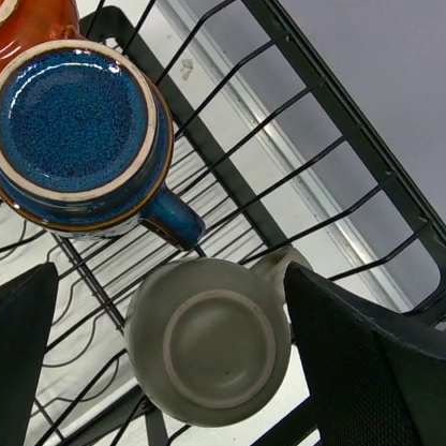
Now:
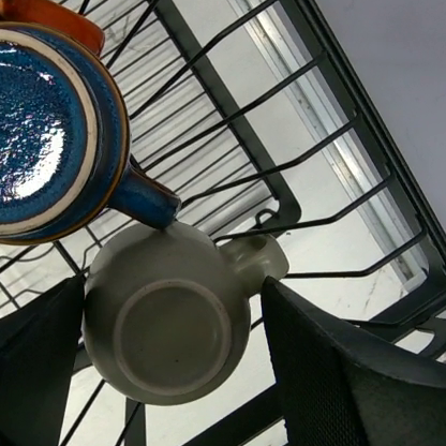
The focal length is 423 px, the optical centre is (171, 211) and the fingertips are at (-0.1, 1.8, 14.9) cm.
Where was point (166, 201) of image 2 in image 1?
[194, 219]
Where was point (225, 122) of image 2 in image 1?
[238, 211]
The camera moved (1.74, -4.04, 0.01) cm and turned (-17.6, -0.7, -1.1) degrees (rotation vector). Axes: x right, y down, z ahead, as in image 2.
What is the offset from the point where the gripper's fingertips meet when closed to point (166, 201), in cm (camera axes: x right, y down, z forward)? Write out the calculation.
Same point in image 1: (194, 219)
Lens distortion: small
Without the rotation = (194, 219) rotated by (17.6, 0.7, 1.1) degrees = (201, 86)
Disparity in y = 86 - 201 = -115 px
Pixels from centre = 86 - 211 = -125 px
Depth = (focal length * move down - pixels from centre * move ahead) / disparity = (423 * (-4.04) - (-125) * 0.01) / (-115) = (-1708.92 - (-1.25)) / (-115) = -1707.67 / (-115) = 14.8 cm
Right of the camera = (x - centre x) * depth / focal length = (166 - 171) * 14.8 / 423 = -0.2 cm
Down from the camera = (y - centre y) * depth / focal length = (201 - 211) * 14.8 / 423 = -0.3 cm
Offset = (right, down, depth) - fingertips = (-0.2, -0.3, 14.8) - (-0.1, 1.8, 14.9) = (-0.1, -2.1, -0.1) cm
Between the fingers? no
